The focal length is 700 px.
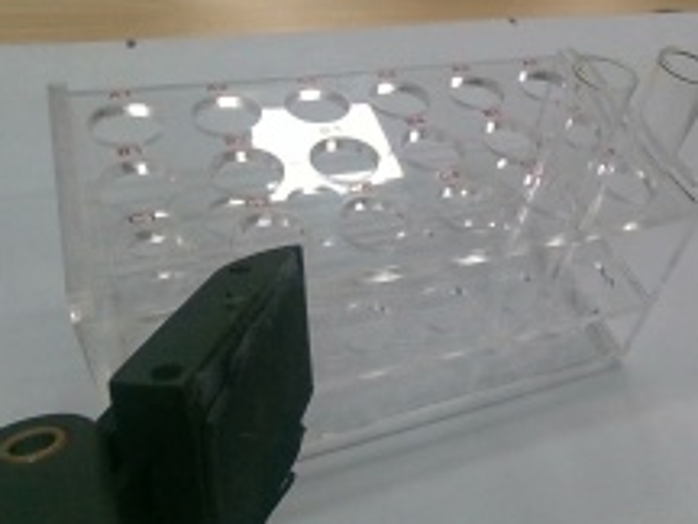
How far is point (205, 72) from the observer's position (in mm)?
334

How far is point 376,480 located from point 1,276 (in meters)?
0.14

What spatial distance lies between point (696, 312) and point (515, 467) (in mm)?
102

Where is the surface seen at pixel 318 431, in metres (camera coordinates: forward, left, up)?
(0.205, 0.008, -0.049)

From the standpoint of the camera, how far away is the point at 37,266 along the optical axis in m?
0.25

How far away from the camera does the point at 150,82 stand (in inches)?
12.82

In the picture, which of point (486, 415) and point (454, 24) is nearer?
point (486, 415)

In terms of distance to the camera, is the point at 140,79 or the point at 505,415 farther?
the point at 140,79

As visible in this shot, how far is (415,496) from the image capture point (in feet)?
0.63

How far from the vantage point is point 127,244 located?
158 millimetres

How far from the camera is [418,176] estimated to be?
17.9 cm

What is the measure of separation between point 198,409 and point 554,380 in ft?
0.57

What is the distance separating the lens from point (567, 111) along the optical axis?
20.4 centimetres

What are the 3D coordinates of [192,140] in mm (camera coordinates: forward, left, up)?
(183, 37, 30)

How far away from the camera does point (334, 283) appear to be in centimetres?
15.5

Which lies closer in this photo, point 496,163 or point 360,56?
point 496,163

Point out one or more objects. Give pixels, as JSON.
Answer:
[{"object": "clear plastic rack", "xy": [386, 247]}]

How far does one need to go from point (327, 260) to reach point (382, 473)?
0.07 m
